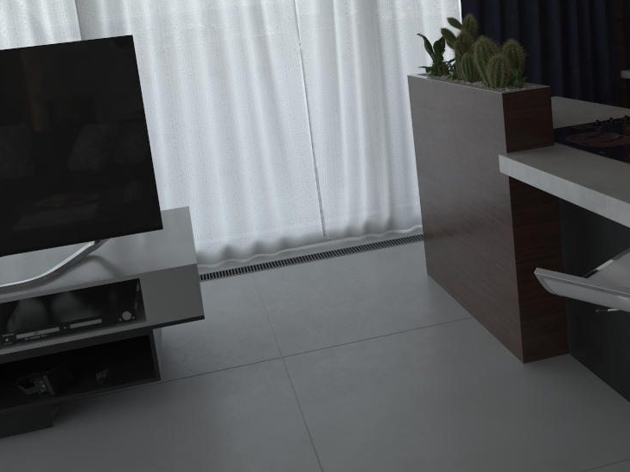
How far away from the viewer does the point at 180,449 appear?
252 centimetres

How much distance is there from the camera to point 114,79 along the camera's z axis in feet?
8.66

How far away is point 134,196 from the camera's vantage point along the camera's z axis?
9.05 feet

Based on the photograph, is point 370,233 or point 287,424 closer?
point 287,424

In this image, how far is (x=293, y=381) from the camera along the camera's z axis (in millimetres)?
2850

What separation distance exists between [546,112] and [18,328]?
1896 mm

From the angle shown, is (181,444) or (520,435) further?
(181,444)

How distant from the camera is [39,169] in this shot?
2.67m

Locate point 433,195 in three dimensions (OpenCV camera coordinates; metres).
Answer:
(0.53, -0.18, 3.39)

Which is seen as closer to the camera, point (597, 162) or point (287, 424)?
point (597, 162)

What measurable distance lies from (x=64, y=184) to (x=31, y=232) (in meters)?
0.20

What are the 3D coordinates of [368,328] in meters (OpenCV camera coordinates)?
(0.22, 0.38, 3.20)

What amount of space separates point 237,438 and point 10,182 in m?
1.15

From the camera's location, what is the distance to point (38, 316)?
2710 mm

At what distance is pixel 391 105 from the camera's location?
423 cm

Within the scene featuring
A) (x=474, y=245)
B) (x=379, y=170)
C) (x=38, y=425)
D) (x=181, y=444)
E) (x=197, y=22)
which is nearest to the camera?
(x=181, y=444)

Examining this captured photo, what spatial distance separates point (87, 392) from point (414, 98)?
5.92ft

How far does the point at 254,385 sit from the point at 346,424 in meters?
0.47

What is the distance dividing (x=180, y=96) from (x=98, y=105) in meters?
1.37

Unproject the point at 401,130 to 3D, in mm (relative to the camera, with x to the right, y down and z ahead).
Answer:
(486, -593, 4243)

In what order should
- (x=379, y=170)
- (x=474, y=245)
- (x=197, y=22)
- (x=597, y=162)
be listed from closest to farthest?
(x=597, y=162) → (x=474, y=245) → (x=197, y=22) → (x=379, y=170)

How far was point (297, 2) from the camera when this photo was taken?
396 cm

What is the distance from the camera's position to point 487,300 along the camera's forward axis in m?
2.97
